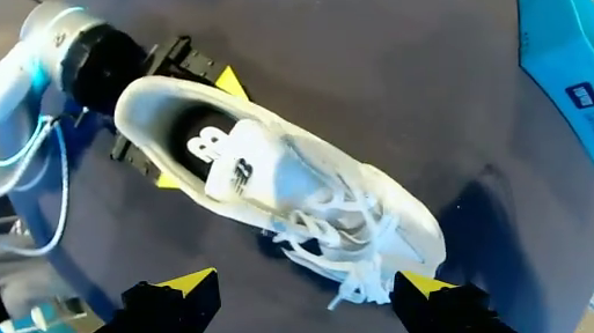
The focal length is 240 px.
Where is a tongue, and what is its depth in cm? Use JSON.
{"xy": [256, 169], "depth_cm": 13.4}
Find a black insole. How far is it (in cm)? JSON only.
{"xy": [196, 117], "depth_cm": 18.9}
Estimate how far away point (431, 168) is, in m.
0.23
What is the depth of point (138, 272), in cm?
24.3
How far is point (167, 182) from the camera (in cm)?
18.7
